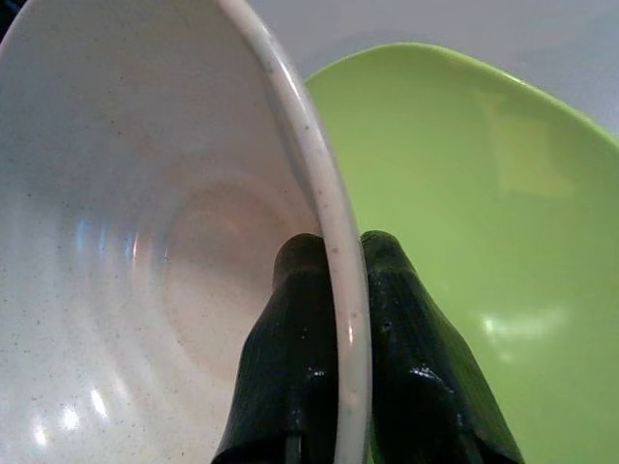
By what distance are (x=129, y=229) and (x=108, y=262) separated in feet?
0.049

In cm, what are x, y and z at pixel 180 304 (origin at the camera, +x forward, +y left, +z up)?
(13.8, 4.7, -2.8)

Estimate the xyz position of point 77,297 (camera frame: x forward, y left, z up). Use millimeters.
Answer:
(144, 88, -26)

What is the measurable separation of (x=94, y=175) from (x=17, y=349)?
0.225 feet

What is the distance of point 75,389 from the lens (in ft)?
0.461

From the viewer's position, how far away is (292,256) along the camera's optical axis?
0.078 m

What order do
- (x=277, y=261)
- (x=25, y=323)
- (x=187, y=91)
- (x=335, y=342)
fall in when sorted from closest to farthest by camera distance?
1. (x=335, y=342)
2. (x=277, y=261)
3. (x=187, y=91)
4. (x=25, y=323)

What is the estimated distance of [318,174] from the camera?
5.7cm

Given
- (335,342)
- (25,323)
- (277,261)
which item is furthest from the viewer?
(25,323)

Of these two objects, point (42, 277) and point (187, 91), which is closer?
point (187, 91)

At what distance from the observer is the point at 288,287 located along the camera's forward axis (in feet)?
0.225

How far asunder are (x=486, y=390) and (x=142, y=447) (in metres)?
0.120

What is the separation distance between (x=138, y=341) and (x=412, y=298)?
0.114m

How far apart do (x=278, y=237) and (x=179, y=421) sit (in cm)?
7.3

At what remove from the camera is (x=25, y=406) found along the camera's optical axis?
136 millimetres

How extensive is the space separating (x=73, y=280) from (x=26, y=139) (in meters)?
0.052

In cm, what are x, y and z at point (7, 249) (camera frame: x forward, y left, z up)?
(13.7, 10.8, -0.8)

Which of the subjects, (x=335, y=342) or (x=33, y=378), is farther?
(x=33, y=378)

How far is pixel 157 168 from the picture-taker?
13.3cm

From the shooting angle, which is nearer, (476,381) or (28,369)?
(476,381)

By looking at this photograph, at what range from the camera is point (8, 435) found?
0.132m

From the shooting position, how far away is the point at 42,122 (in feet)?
0.412

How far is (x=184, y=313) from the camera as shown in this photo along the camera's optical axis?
13.7cm
